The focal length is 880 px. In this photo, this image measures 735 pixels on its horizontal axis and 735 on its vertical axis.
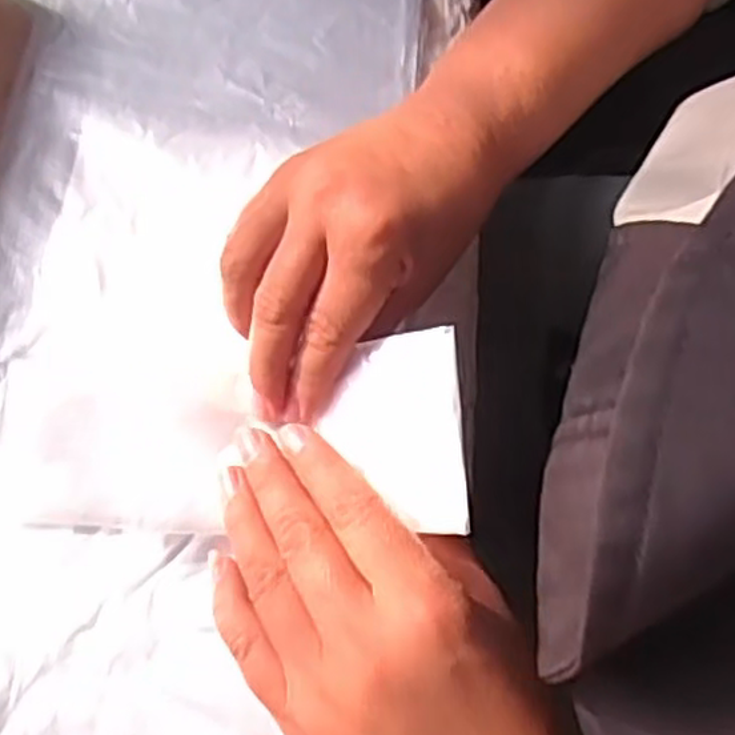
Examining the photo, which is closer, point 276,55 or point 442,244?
point 442,244

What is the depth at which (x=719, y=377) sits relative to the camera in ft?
0.487

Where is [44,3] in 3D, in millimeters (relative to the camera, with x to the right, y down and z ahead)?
(-142, -160, 360)

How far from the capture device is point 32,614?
11.88 inches

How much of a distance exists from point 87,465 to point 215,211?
111mm

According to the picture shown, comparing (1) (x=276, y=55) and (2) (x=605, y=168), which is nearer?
(1) (x=276, y=55)

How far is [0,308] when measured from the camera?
1.071ft

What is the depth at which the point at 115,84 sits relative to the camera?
0.352 metres

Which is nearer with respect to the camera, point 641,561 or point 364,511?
point 641,561

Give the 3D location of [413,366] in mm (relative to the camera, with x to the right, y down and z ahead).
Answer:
(15, -2, 293)

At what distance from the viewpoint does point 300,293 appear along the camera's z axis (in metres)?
0.290

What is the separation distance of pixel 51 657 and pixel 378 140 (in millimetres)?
206

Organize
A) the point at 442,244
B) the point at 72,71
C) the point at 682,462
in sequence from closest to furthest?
the point at 682,462 → the point at 442,244 → the point at 72,71

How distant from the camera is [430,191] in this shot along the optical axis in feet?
0.960

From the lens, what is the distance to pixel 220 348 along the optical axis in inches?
13.07

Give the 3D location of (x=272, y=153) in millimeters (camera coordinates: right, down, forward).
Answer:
(-39, -89, 351)

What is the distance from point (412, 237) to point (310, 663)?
13.2 cm

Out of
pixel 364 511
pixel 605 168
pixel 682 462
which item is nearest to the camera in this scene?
pixel 682 462

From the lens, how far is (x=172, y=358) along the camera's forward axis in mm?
328

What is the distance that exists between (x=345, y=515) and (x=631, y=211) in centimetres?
13.1

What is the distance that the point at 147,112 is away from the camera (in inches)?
13.85

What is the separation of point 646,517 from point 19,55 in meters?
0.318

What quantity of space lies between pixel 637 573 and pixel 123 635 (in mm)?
195
